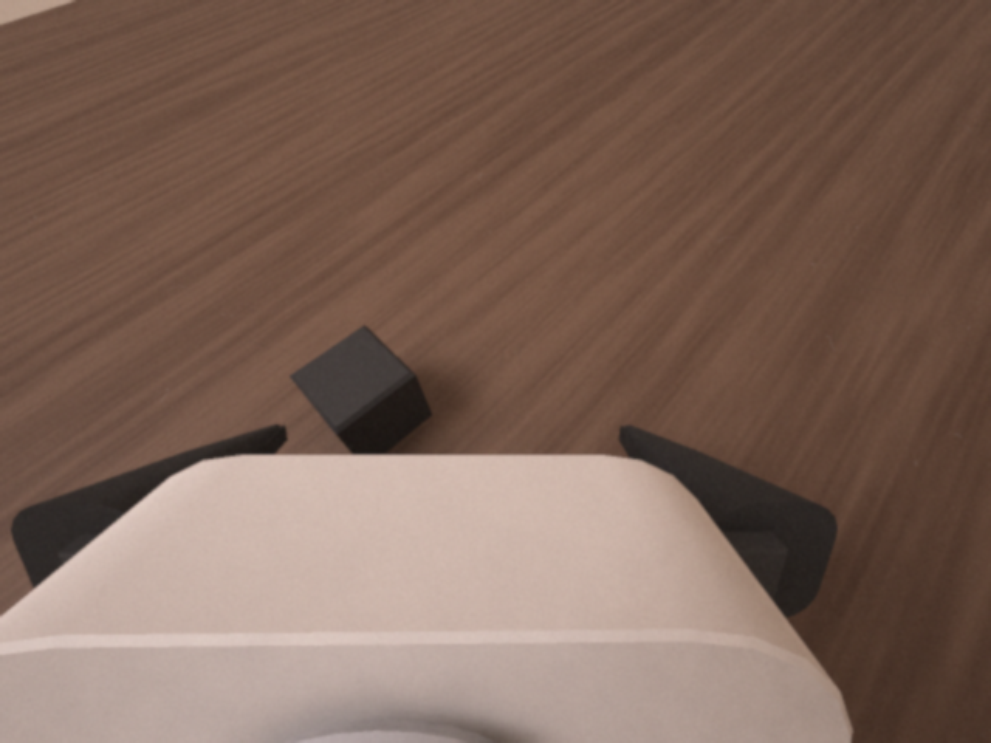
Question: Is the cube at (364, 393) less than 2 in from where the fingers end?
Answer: yes

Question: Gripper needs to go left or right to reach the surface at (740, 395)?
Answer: right

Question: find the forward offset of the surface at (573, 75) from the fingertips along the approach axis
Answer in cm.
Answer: 25.6 cm

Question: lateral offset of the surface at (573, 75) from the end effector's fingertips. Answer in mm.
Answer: right by 78 mm

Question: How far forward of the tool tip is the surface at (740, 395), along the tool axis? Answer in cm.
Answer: 2.7 cm

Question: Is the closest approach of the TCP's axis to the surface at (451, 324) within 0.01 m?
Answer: no

